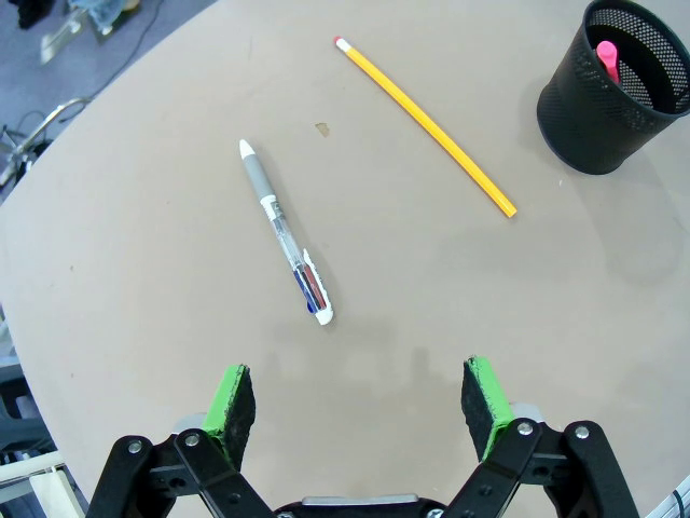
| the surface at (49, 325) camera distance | 28.9 cm |
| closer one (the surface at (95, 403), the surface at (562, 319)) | the surface at (562, 319) |
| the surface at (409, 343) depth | 24.4 cm |
